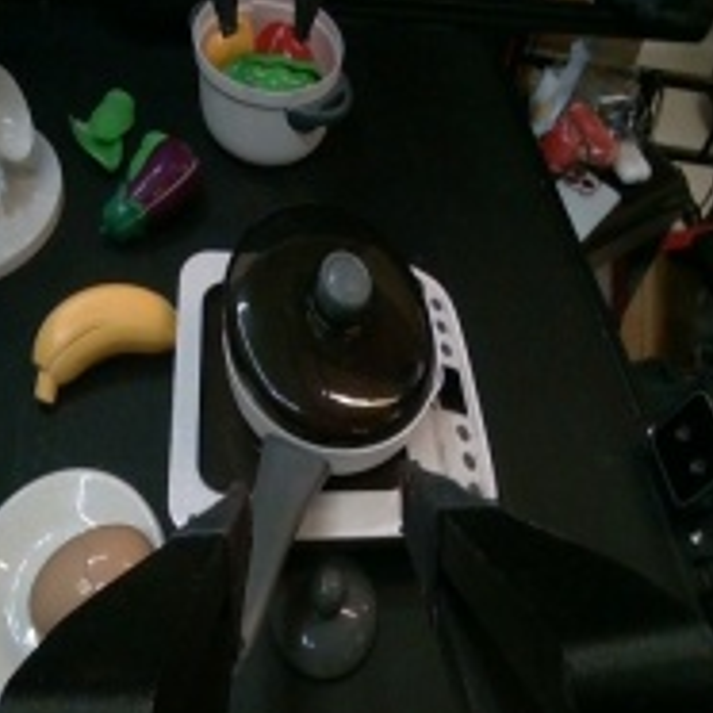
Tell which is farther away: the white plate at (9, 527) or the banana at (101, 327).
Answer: banana
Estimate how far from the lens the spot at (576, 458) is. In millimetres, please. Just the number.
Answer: 388
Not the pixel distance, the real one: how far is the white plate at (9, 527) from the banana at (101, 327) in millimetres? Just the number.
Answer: 98
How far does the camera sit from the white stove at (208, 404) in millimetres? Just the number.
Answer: 316
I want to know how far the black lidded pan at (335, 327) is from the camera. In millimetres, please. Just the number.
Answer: 291
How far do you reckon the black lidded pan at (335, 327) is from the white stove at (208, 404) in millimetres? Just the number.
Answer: 79
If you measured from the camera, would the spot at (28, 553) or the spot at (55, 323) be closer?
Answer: spot at (28, 553)
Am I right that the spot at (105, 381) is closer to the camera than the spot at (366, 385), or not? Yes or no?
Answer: No
